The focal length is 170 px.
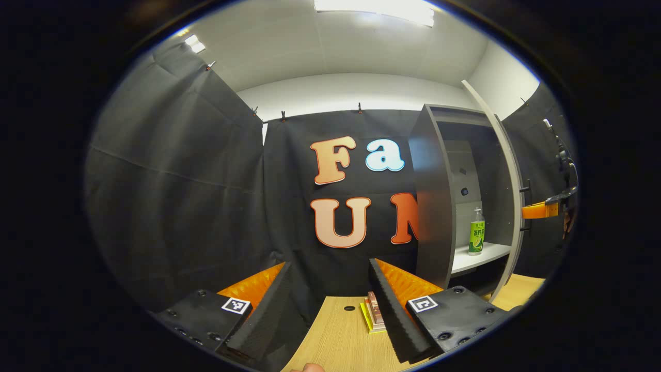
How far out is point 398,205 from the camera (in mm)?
840

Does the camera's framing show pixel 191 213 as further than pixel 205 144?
No

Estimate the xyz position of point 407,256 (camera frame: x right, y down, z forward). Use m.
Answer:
(0.428, 0.429, 0.775)

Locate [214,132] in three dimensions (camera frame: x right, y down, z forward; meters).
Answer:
(-0.518, -0.283, 0.570)

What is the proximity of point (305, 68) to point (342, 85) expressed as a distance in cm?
61.5

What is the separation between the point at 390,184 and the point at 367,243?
0.389 m

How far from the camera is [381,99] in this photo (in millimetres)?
1634

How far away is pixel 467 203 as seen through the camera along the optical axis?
61.6 cm

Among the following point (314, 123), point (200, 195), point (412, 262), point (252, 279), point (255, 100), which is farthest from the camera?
point (255, 100)

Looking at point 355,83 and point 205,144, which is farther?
point 355,83

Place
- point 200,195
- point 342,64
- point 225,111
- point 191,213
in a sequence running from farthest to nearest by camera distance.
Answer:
point 342,64 > point 225,111 > point 200,195 > point 191,213

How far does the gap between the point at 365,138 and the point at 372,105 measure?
344 millimetres

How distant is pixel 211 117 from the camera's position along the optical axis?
53.2cm

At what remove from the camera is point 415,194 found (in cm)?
83.9

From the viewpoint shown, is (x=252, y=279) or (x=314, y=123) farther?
(x=314, y=123)

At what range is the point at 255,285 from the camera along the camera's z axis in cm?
9.8

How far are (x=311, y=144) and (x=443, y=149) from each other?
0.791m

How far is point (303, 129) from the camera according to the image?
1067mm

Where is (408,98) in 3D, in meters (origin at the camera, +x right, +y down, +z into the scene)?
(0.965, -1.249, 1.598)

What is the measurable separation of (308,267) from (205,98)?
1.170 meters

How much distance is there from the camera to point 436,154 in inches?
18.40

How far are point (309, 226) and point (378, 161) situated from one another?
58.8 centimetres

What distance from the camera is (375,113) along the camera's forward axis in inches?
40.53
